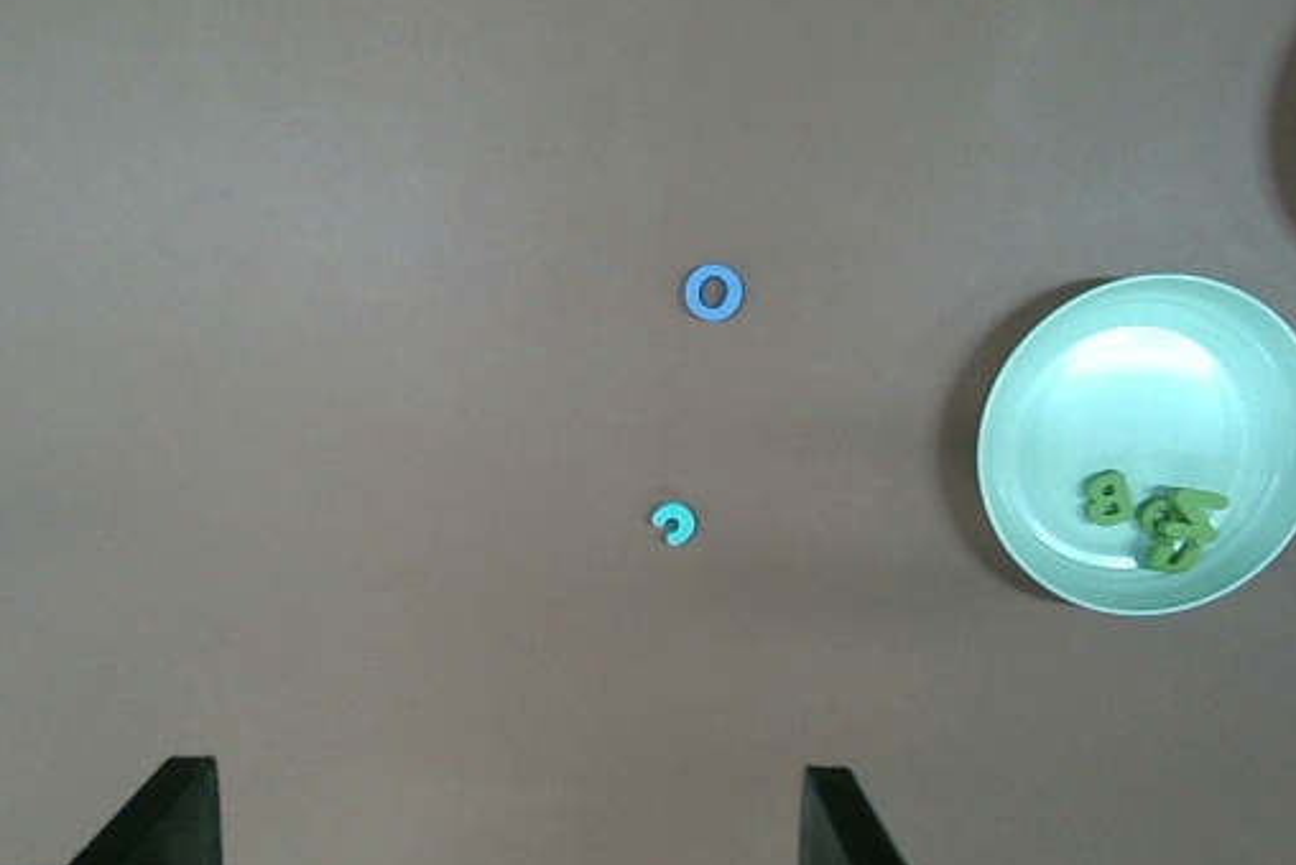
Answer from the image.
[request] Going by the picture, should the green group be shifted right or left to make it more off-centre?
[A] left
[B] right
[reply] B
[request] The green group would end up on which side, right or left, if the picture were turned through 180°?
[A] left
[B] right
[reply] A
